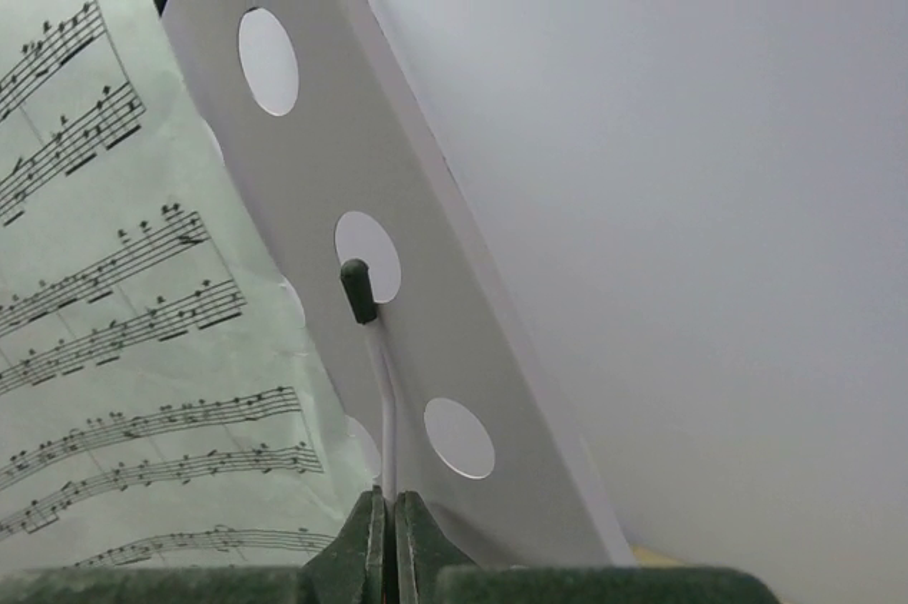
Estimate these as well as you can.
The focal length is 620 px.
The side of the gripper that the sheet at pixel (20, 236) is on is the left.
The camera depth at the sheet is 19.9 cm.
